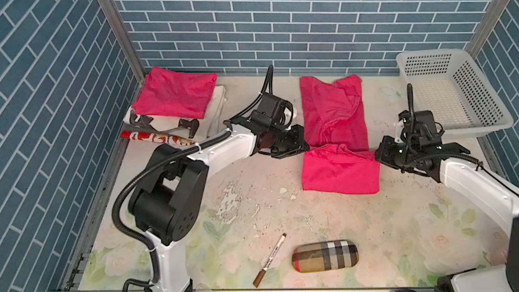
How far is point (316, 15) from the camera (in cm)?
107.5
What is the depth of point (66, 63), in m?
0.85
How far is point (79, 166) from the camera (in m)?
0.90
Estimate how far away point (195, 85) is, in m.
1.10
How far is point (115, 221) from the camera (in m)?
0.47
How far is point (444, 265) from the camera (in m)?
0.83
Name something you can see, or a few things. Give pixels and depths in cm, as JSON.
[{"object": "plaid beige glasses case", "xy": [331, 255], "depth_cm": 80.0}]
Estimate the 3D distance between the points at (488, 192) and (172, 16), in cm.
97.8
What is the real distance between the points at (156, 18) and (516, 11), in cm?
109.9
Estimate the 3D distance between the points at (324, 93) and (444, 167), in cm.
57.6
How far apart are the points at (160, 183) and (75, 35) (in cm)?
56.4
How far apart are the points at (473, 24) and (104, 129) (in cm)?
123.5
